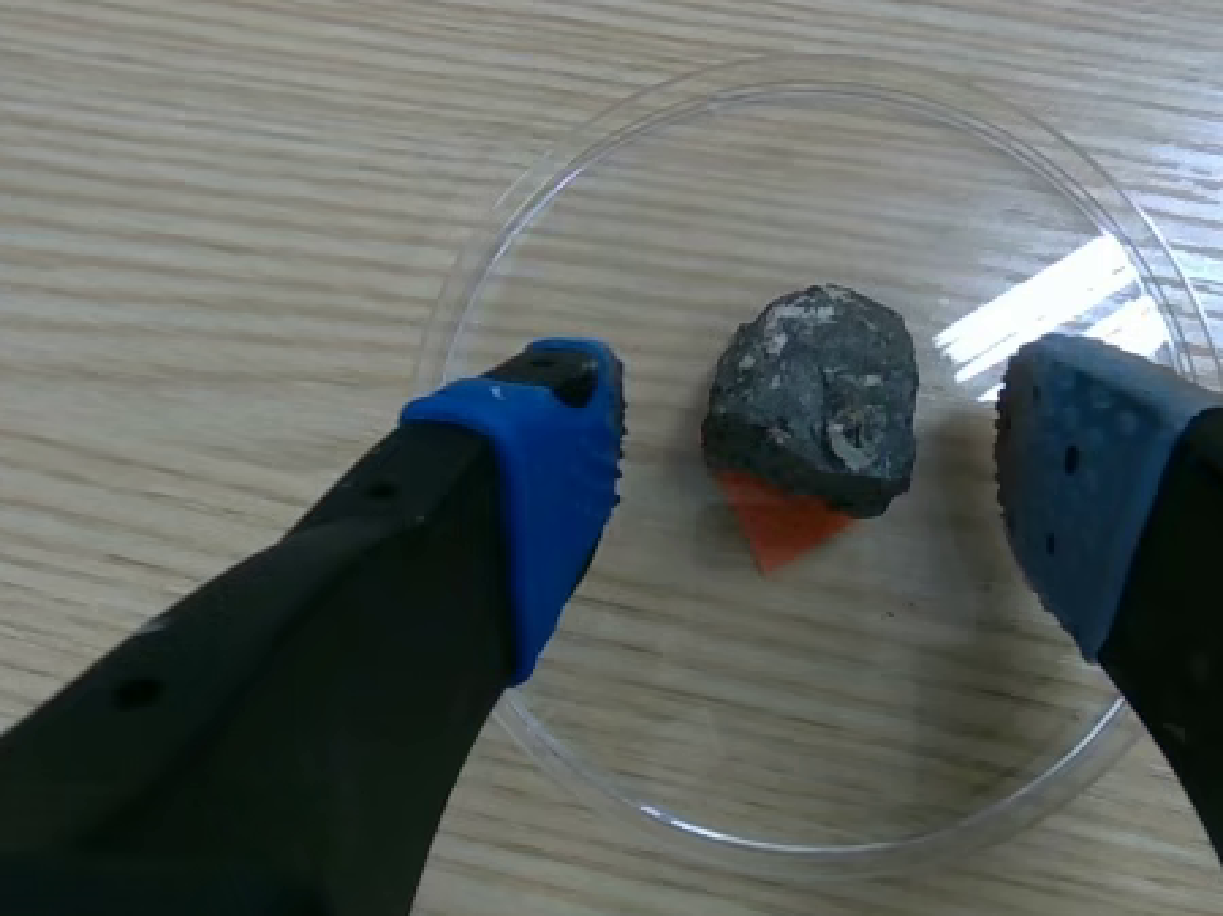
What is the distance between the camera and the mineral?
Roughly 11.2 centimeters.
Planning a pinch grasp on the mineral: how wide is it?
Best guess: 2.2 centimeters.
